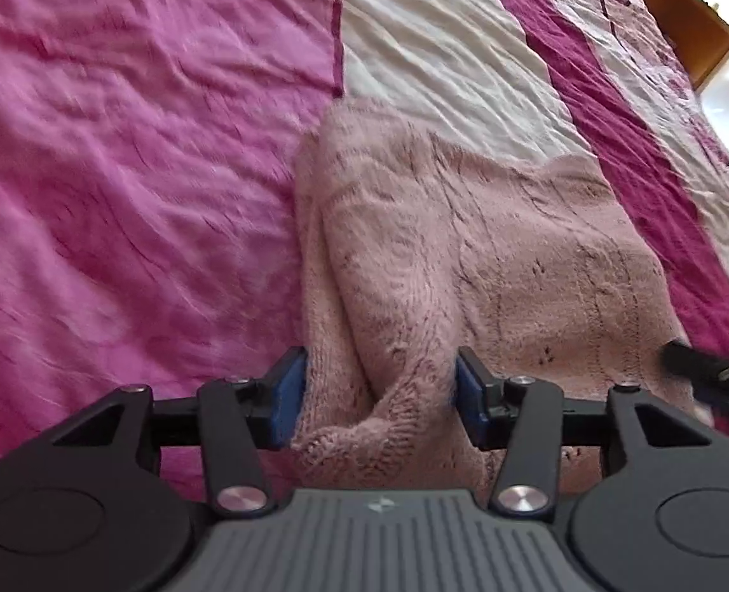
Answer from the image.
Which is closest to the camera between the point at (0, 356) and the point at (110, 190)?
the point at (0, 356)
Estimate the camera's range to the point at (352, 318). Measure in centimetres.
16.6 cm
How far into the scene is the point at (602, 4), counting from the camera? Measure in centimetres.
89.1 cm
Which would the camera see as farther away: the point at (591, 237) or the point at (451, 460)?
the point at (591, 237)
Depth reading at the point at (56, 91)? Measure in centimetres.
21.7 cm
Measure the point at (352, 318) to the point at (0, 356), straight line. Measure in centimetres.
13.7 cm
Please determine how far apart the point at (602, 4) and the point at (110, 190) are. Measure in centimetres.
118.4 cm
